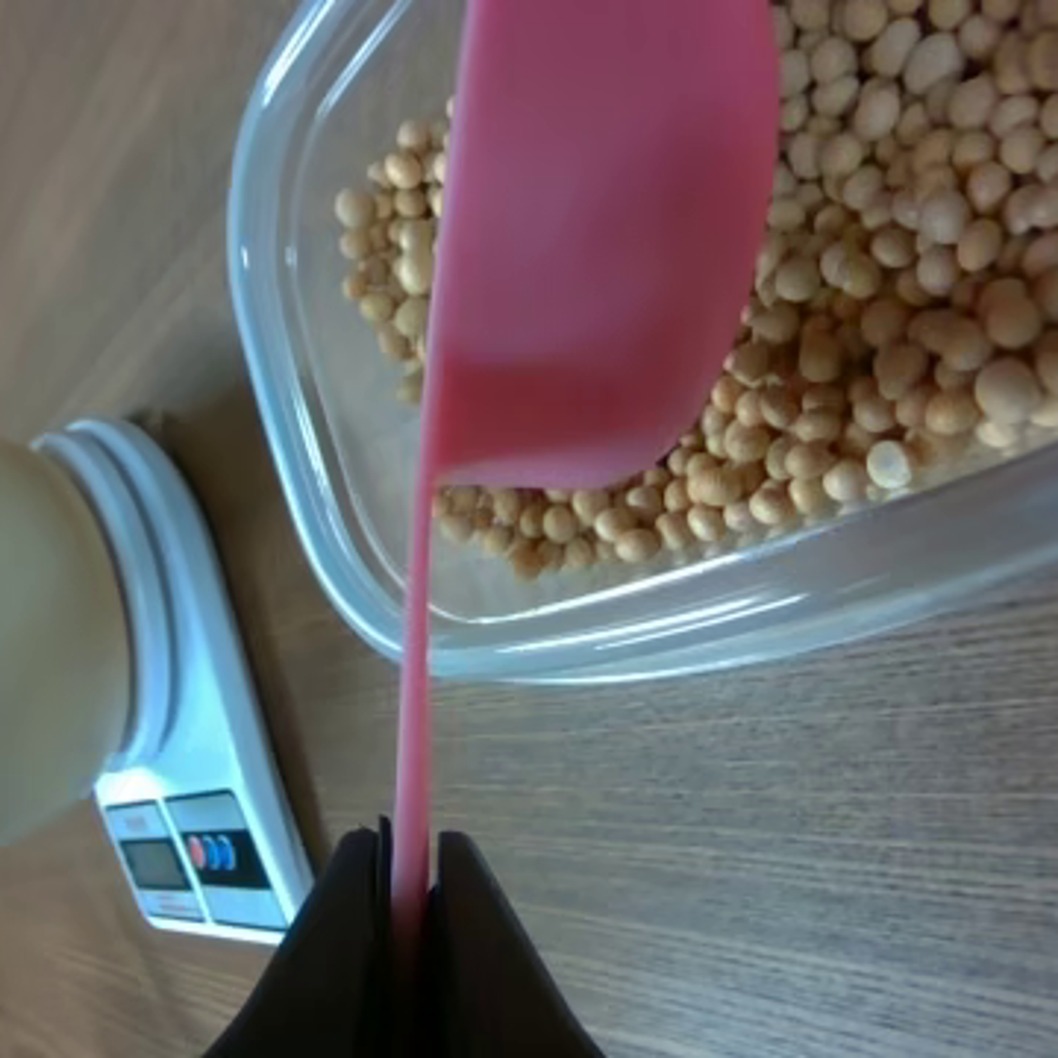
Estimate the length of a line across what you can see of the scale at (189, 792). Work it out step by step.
Actual size: about 21.1 cm
Opposite edges: (79, 425), (235, 940)
Size in pixels = sqrt((235 - 79)^2 + (940 - 425)^2) = 538 px
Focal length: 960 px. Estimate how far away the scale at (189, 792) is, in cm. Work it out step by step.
Depth = focal length * actual size / size in pixels = 960 * 21.1 / 538 = 37.7 cm
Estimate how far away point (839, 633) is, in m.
0.112
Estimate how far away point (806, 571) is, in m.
0.114
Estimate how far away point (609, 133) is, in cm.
10.4
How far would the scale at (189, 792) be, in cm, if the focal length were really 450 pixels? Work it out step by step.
Depth = focal length * actual size / size in pixels = 450 * 21.1 / 538 = 17.6 cm
